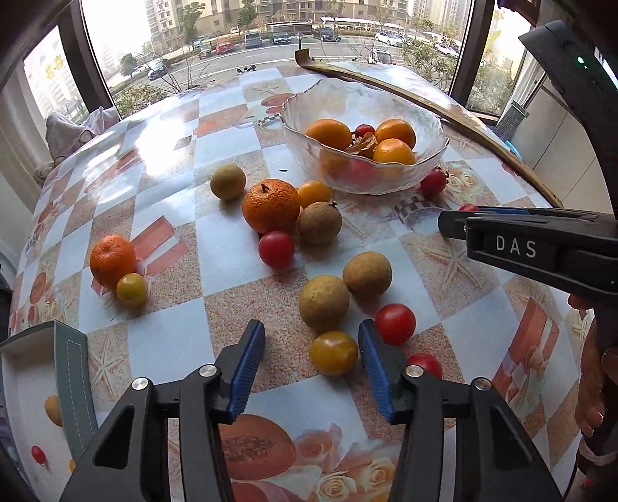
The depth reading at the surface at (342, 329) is 0.126 m.
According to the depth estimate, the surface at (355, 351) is 0.107 m from the camera.
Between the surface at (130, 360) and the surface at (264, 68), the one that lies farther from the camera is the surface at (264, 68).
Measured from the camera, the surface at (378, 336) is 0.096 m away.
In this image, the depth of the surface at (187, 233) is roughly 0.157 m.
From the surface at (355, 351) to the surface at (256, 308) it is 0.060 m.
